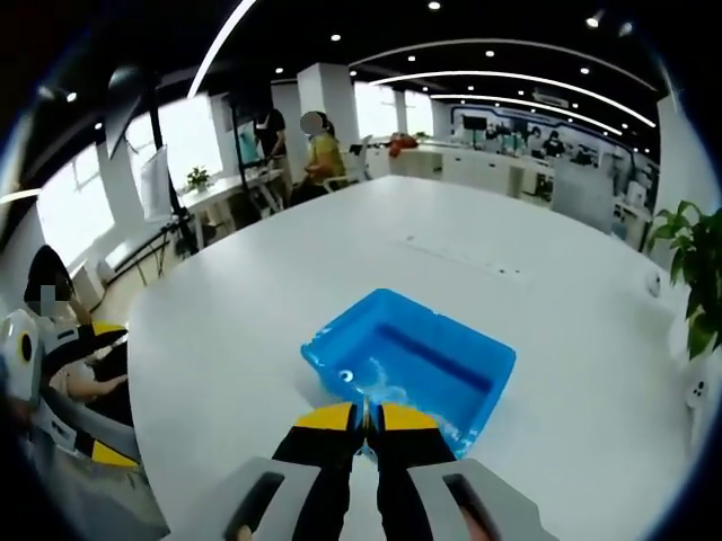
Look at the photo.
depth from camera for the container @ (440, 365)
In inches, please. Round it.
About 9 in

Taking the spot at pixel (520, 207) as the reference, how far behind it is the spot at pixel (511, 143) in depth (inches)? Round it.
About 117 in

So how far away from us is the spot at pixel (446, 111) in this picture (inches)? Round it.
About 184 in

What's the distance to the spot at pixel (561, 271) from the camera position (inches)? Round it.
About 14 in

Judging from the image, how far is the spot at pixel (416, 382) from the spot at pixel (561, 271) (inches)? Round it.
About 15 in

